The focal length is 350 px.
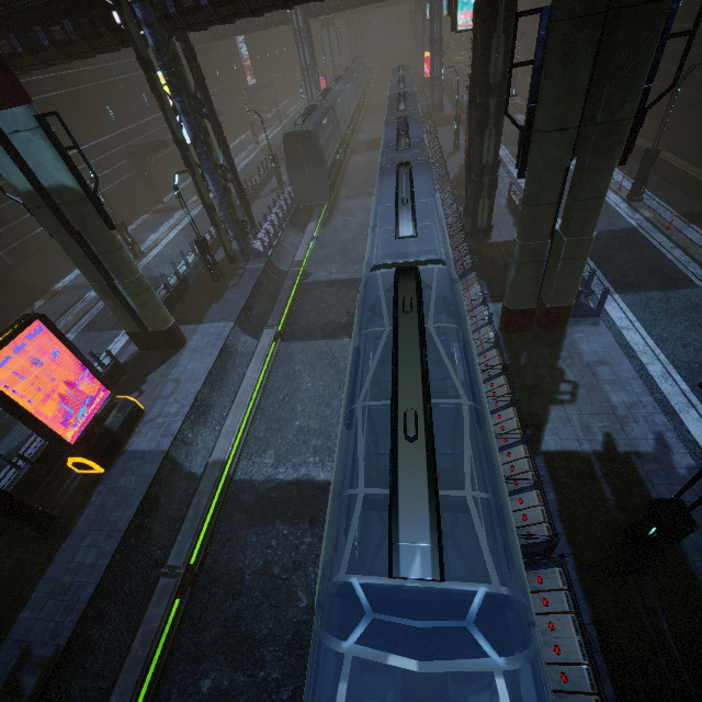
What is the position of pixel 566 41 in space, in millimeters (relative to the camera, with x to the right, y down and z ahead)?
(4543, -6531, 7398)

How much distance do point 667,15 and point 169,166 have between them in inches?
1523

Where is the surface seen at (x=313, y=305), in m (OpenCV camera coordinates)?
(-1.98, -2.39, 18.41)

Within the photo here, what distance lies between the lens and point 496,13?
41.3ft

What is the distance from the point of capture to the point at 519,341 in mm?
12664

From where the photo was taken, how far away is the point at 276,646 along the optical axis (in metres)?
8.35

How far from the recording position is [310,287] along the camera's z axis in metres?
19.7

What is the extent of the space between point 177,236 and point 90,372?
56.7 ft

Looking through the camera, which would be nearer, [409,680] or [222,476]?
[409,680]

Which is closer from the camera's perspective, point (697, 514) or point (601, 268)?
point (697, 514)

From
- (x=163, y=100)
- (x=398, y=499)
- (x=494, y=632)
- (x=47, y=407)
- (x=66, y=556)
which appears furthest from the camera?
(x=163, y=100)

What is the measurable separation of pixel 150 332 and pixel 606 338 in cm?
1765

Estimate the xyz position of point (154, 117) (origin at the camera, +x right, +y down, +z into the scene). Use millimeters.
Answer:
(-18371, -21748, 32750)

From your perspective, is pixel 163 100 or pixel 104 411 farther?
pixel 163 100

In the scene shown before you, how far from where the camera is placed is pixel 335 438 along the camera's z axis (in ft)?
40.3

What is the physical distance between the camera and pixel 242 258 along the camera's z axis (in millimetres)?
20609

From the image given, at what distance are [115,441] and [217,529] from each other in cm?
467

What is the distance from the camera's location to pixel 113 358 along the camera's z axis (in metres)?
14.6

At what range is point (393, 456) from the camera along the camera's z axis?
4.65 meters

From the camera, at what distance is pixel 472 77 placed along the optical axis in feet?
52.2

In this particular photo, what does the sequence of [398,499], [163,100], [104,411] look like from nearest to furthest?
[398,499] < [104,411] < [163,100]

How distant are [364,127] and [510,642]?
174 feet

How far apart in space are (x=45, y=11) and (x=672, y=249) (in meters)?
27.1
